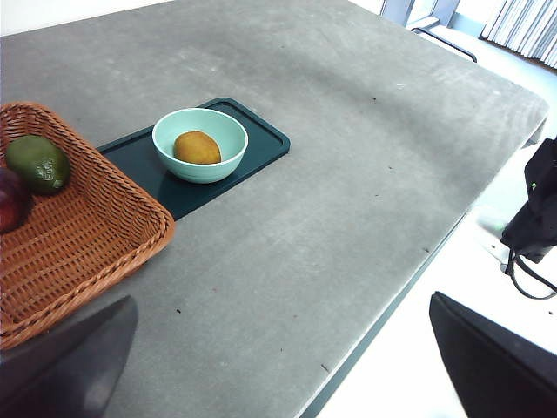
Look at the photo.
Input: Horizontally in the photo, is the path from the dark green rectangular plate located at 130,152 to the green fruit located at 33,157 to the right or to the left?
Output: left
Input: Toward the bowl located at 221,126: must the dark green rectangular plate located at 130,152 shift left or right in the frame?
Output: right
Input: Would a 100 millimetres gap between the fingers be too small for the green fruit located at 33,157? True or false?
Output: false
